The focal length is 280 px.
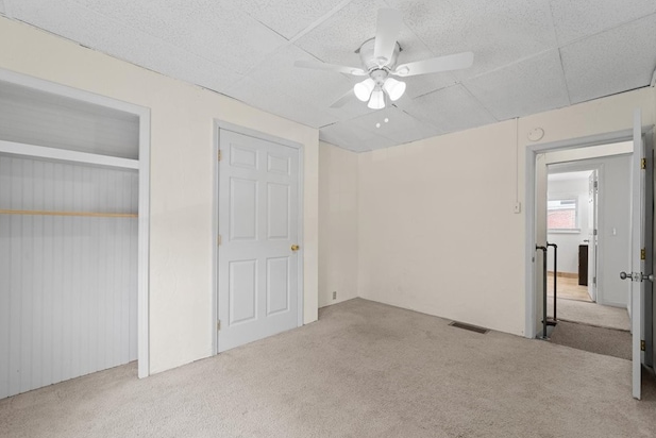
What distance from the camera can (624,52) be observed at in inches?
80.1

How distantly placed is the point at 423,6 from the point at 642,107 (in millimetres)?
2440

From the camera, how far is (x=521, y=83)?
8.17ft

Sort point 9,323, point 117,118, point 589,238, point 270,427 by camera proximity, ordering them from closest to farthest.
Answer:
1. point 270,427
2. point 9,323
3. point 117,118
4. point 589,238

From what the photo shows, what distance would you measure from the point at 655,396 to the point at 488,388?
3.76 feet

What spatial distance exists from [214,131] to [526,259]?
360cm

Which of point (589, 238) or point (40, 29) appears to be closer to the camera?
point (40, 29)

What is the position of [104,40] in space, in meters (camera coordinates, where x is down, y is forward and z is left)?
(-1.26, 2.04, 1.58)

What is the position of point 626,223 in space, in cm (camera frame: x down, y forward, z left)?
(8, 445, -472)

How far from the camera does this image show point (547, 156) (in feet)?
13.4

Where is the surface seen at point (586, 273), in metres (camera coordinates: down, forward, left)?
(1.16, 5.95, -5.46)

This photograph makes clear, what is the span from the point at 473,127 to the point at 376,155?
1.49 meters

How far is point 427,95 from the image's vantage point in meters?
2.77

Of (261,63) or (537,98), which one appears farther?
(537,98)

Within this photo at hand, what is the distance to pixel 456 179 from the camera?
12.3 feet

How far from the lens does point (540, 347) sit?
2.89 meters

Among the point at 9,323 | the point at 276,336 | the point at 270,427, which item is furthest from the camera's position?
the point at 276,336

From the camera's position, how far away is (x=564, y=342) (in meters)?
3.08

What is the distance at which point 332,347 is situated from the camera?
2.92 m

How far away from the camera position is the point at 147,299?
2.35 meters

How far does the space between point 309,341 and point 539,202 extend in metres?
3.34

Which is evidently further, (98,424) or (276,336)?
(276,336)

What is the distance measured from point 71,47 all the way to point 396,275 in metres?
4.25
